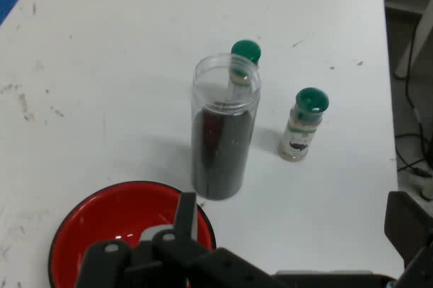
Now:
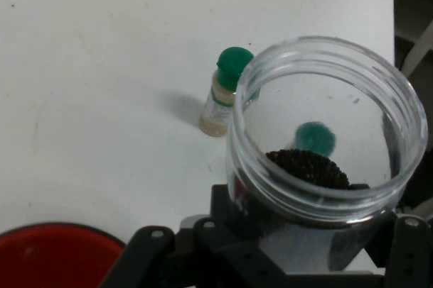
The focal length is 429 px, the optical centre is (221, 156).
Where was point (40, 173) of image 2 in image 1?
[112, 155]
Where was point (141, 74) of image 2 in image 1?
[176, 74]
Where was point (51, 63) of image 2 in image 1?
[107, 75]
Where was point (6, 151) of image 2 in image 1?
[85, 143]
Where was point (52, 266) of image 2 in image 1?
[131, 213]
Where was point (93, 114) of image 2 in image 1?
[143, 109]
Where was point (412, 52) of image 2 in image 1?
[422, 23]
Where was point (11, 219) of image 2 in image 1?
[97, 189]
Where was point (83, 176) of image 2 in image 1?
[143, 154]
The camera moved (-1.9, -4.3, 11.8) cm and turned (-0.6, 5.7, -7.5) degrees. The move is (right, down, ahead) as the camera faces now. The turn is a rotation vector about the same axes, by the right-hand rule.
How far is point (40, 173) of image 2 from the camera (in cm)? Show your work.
Match in image 1: (112, 155)
Lens distortion: small
Corrected for the turn = (112, 155) rotated by (0.6, -5.7, 7.5) degrees = (67, 133)
Disparity in y = 133 − 173 = -40 px
Pixels from centre = 133 − 156 = -23 px
Depth = (focal length × move down − pixels from centre × move ahead) ÷ disparity = (429 × (-4.3) − (-23) × 11.8) ÷ (-40) = (-1844.7 − (-271.4)) ÷ (-40) = -1573.3 ÷ (-40) = 39.3 cm
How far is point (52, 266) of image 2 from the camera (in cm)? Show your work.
Match in image 1: (131, 213)
Lens distortion: small
Corrected for the turn = (131, 213) rotated by (0.6, -5.7, 7.5) degrees = (79, 195)
Disparity in y = 195 − 266 = -71 px
Pixels from centre = 195 − 156 = 39 px
Depth = (focal length × move down − pixels from centre × move ahead) ÷ disparity = (429 × (-4.3) − 39 × 11.8) ÷ (-71) = (-1844.7 − 460.2) ÷ (-71) = -2304.9 ÷ (-71) = 32.5 cm
